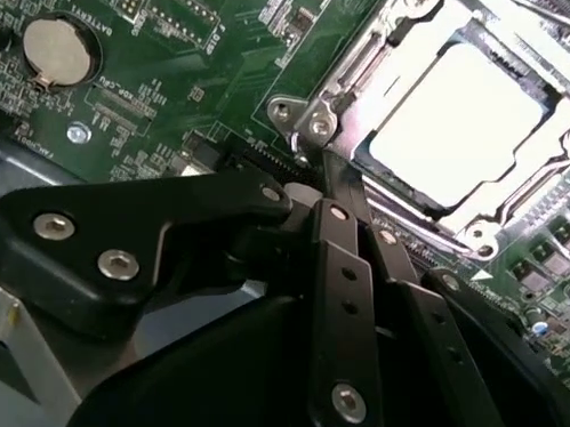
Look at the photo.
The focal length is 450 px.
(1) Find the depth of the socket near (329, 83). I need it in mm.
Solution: 138 millimeters.
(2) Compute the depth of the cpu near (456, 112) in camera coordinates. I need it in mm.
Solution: 137 millimeters.
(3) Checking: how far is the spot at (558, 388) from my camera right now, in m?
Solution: 0.094 meters.
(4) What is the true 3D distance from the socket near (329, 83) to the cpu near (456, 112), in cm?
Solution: 4.0 centimeters.
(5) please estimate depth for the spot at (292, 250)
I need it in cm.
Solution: 11.5 centimeters.
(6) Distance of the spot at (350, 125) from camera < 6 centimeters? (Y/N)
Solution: N.
